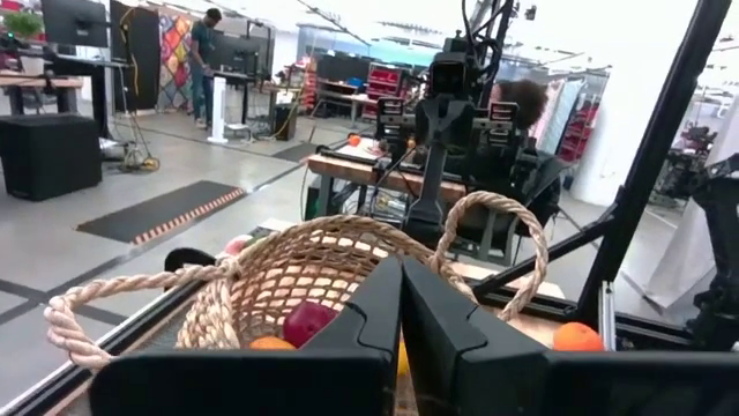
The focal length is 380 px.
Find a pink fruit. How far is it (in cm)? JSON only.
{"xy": [312, 316], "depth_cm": 51.0}
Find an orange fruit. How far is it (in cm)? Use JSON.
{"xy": [575, 339], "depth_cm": 63.6}
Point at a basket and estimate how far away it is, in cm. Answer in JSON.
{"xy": [308, 264], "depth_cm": 51.1}
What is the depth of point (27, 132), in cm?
263.1
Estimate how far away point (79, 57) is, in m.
3.49
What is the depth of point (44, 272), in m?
2.06
